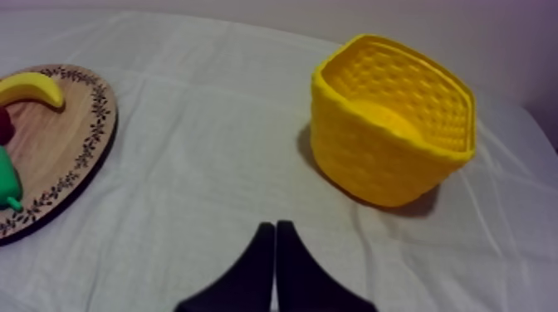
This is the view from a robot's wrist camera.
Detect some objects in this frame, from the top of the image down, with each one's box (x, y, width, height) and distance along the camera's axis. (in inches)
1. yellow plastic basket: [311, 35, 164, 172]; 17.5 in
2. round wooden board: [0, 65, 117, 179]; 11.1 in
3. yellow toy banana: [0, 72, 64, 37]; 12.3 in

